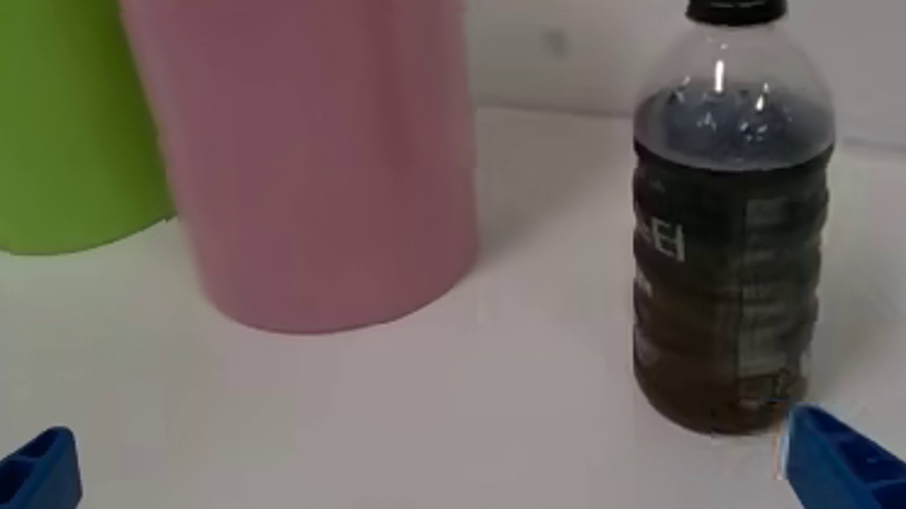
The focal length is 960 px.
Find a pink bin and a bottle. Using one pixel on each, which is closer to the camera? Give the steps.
Pink bin: pixel (293, 18), depth ≈ 37.8 cm
Bottle: pixel (731, 144), depth ≈ 31.2 cm
Comparison: 31.2 < 37.8
Answer: bottle
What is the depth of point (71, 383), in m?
0.438
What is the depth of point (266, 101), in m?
0.397
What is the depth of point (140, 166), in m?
0.541
